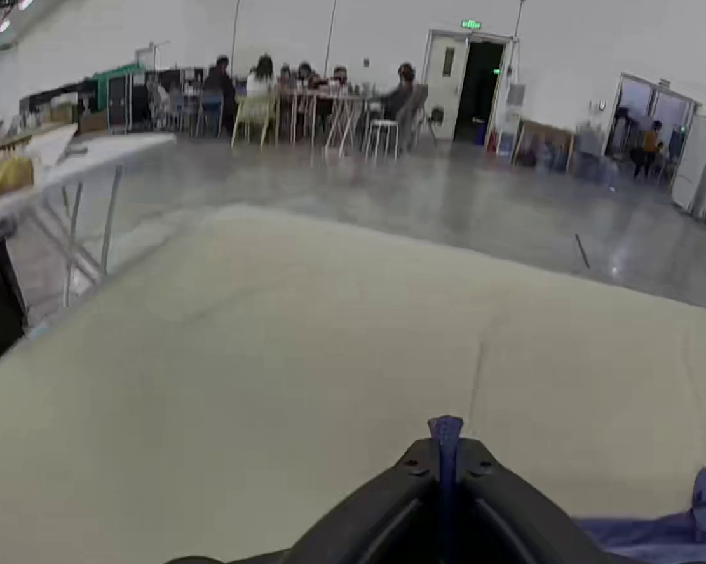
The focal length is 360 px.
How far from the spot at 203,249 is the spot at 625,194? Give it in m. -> 6.40 meters
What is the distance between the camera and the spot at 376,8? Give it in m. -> 5.72 meters
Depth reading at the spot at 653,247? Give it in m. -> 2.86 meters
